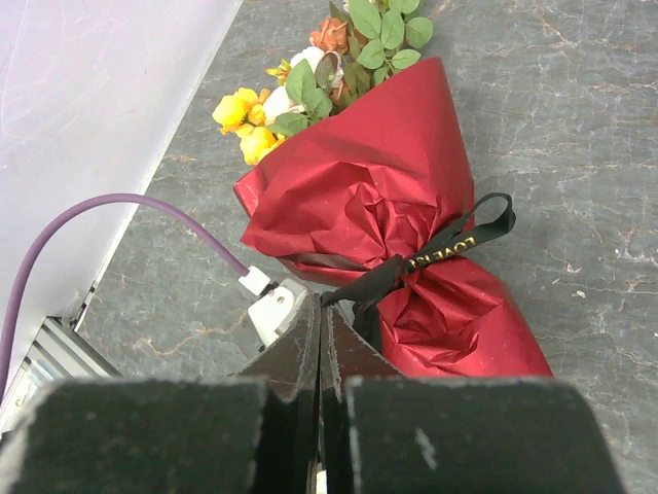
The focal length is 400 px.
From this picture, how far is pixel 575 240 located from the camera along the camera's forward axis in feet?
1.27

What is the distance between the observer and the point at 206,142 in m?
0.62

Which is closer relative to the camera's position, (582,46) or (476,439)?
(476,439)

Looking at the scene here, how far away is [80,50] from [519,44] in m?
0.58

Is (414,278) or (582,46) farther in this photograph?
(582,46)

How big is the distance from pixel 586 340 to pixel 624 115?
0.23m

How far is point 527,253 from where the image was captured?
0.40 m

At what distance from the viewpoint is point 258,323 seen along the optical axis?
12.28 inches

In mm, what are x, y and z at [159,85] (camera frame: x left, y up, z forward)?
(279, 271, 667)

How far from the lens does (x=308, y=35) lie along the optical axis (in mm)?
588

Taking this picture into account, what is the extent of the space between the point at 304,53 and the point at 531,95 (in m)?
0.26

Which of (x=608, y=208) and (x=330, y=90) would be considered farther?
(x=330, y=90)

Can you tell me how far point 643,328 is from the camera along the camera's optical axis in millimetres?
350

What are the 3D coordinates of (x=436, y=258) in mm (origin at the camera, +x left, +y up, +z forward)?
(-94, -9, 343)

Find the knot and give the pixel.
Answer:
[393,270]

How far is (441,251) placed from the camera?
13.22 inches

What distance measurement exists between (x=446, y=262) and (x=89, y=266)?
609 mm

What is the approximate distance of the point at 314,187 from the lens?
372mm
